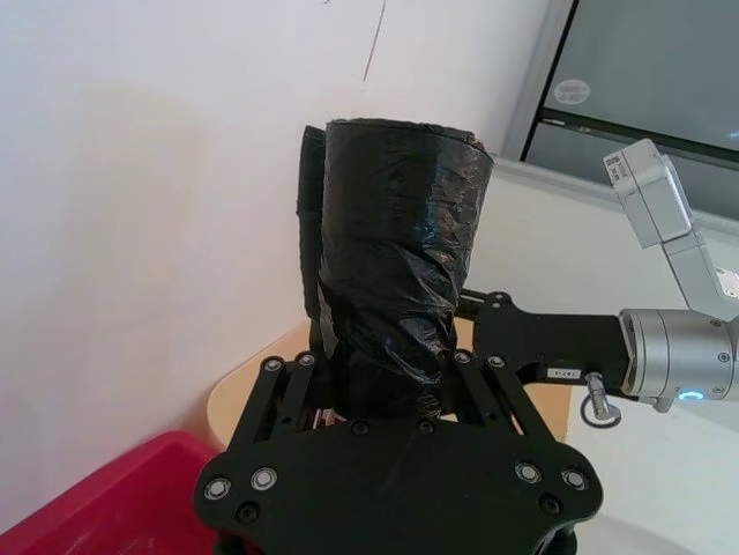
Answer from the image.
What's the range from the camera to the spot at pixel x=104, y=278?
The distance between the lens and the spot at pixel x=104, y=278 is 8.8 inches.
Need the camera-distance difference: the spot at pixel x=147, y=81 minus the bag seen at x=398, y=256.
With the bag seen at x=398, y=256 set to zero depth, the spot at pixel x=147, y=81 sits at 2.7 inches.
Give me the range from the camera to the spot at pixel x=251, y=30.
The estimated depth of the spot at pixel x=251, y=30 from the camera is 9.5 inches.
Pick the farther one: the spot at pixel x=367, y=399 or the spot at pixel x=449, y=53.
In terms of distance to the camera, between the spot at pixel x=367, y=399 and the spot at pixel x=449, y=53 the larger belongs to the spot at pixel x=449, y=53.
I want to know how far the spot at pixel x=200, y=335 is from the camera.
The depth at the spot at pixel x=200, y=335 is 12.1 inches.
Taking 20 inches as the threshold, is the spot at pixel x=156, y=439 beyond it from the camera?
Nope
